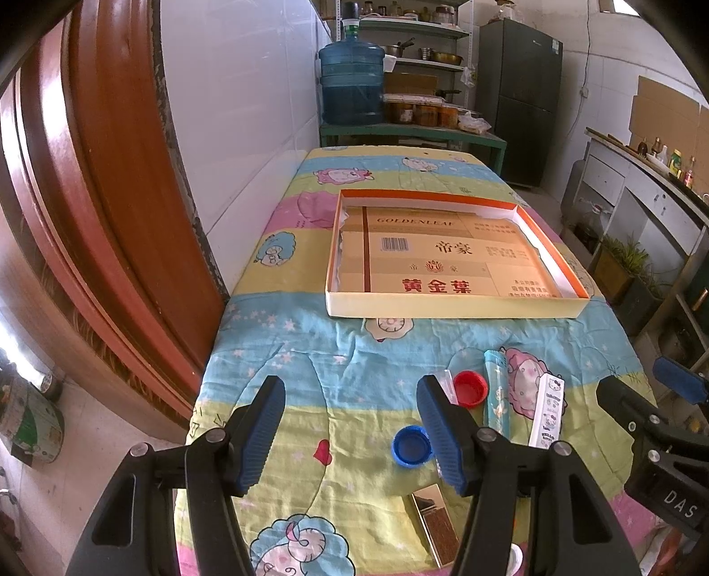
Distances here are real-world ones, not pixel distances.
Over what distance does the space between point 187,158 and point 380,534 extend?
32.2 centimetres

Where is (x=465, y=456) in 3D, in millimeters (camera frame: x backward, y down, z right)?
(-63, 47, 32)

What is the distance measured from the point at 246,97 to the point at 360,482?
1.434 feet

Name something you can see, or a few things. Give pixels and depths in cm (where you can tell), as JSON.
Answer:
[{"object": "dark fridge", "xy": [518, 94]}, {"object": "shallow cardboard tray", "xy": [445, 306], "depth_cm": 24.3}, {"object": "clear tube", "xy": [449, 382]}, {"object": "blue water jug", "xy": [351, 81]}, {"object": "gold-brown lighter", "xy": [436, 521], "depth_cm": 11.8}, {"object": "teal lighter", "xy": [497, 395], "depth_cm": 18.6}]

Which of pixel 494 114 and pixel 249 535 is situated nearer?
pixel 249 535

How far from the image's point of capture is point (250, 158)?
324mm

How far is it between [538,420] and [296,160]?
65.2cm

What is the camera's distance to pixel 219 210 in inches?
10.12

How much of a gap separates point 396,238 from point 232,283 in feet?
0.68

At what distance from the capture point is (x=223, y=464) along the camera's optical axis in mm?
60

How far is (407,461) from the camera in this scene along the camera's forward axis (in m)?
0.16

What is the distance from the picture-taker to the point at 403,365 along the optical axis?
0.727 feet

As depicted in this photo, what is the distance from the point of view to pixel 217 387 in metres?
0.20

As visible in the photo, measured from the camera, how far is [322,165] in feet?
1.98

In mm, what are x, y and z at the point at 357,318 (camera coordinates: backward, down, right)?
(-258, 29, 3)

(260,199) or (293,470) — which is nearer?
(293,470)

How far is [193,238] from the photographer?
214 millimetres

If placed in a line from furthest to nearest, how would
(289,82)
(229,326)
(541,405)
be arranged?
(289,82) → (229,326) → (541,405)
